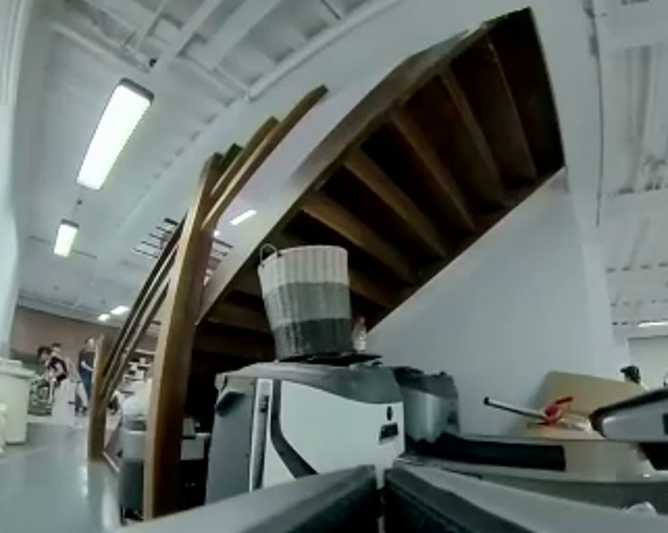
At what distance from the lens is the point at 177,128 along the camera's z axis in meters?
2.100

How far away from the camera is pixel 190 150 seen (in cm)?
217.7

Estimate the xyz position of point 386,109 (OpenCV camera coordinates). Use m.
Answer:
(0.200, -0.654, 1.245)

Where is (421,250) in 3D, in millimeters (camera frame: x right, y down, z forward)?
(598, -117, 2119)

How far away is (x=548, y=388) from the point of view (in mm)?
1481

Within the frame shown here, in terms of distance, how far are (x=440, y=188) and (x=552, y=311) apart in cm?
106.9

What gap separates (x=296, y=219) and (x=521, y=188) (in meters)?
1.591

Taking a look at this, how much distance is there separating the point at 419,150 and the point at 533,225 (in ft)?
3.661

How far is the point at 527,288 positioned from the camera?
1.840 metres

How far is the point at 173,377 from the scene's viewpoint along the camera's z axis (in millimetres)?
1524

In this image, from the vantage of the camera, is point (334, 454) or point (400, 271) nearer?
point (334, 454)

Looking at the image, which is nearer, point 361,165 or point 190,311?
point 361,165

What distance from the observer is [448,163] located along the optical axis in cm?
171.7

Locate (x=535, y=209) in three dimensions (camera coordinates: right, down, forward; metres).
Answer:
(1.411, -0.449, 1.968)

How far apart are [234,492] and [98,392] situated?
2719mm

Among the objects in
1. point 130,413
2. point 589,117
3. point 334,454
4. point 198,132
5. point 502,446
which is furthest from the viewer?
point 198,132

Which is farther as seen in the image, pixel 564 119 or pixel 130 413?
pixel 130 413

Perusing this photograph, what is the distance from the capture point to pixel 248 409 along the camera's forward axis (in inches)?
40.24

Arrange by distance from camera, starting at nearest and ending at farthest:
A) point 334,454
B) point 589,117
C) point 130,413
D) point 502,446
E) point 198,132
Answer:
point 502,446 → point 334,454 → point 589,117 → point 130,413 → point 198,132

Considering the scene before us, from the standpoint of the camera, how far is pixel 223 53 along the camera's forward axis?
1313 mm

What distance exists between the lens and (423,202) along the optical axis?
186.0cm

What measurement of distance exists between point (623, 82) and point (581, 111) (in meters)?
0.400

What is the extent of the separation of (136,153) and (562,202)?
3.197 m
